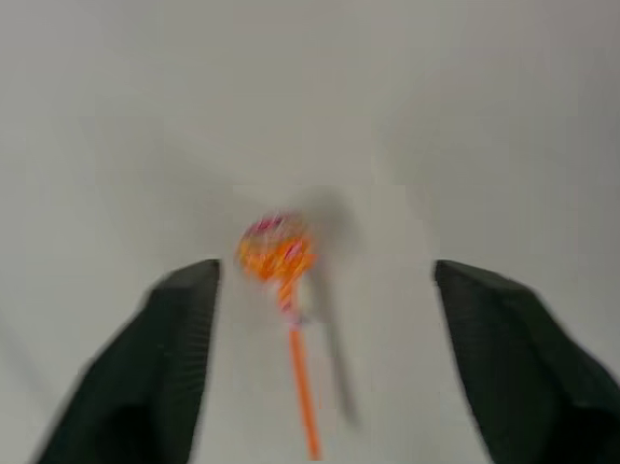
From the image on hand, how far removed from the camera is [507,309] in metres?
0.072

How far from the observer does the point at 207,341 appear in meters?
0.089

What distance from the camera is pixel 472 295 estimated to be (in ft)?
0.277

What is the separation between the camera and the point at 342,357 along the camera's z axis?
0.165 metres

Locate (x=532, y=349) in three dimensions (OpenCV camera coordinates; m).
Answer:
(0.034, 0.018, 0.065)

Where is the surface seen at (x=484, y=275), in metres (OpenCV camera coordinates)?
(0.036, 0.009, 0.088)

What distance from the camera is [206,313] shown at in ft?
0.292

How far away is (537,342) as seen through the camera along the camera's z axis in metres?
0.066

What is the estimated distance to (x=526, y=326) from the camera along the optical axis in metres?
0.068

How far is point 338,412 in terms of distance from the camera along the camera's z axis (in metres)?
0.157

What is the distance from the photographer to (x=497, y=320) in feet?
0.242
